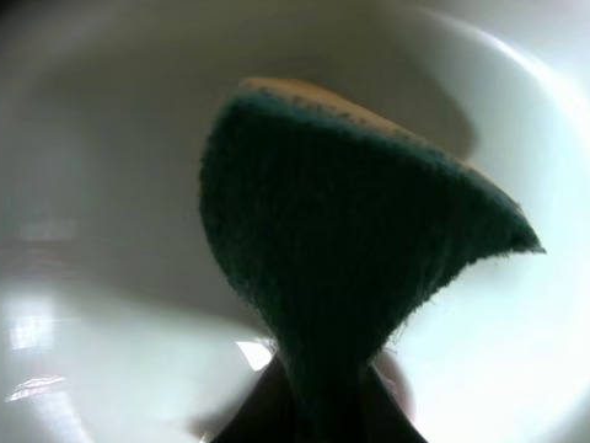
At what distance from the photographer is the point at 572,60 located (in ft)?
0.291

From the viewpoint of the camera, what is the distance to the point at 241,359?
4.13 inches

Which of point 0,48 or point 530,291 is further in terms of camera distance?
point 530,291

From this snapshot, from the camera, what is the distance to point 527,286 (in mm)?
106

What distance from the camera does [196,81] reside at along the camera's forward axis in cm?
8.1

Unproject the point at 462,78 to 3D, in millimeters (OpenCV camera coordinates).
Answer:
(39, -33, 89)

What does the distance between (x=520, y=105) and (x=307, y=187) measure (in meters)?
0.061

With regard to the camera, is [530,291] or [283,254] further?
[530,291]

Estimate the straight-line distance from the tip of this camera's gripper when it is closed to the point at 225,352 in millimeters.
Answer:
25

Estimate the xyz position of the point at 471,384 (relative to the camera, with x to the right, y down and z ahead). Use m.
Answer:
(0.052, 0.048, 0.114)

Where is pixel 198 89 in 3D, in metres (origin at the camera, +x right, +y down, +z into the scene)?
(-0.019, -0.027, 0.082)

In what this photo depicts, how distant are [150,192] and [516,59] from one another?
0.088 metres

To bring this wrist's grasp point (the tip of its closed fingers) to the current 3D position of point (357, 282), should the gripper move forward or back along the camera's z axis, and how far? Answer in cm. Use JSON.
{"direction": "back", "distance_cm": 2.4}

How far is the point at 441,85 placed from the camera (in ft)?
0.292

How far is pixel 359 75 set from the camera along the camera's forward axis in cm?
8.6

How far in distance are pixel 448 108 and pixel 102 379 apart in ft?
0.352

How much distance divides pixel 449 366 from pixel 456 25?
0.088 metres

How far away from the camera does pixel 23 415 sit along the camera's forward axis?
0.102 meters

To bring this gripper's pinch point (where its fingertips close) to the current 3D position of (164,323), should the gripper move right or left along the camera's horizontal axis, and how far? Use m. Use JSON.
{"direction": "left", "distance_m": 0.037}

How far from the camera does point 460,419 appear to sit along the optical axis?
117mm

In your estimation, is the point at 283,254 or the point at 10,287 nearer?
the point at 283,254

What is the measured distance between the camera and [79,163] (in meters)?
0.085

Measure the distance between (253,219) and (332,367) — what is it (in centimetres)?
3.0

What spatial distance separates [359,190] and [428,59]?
0.038 m

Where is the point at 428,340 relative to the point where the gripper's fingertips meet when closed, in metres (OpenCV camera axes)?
(0.032, -0.001, 0.012)
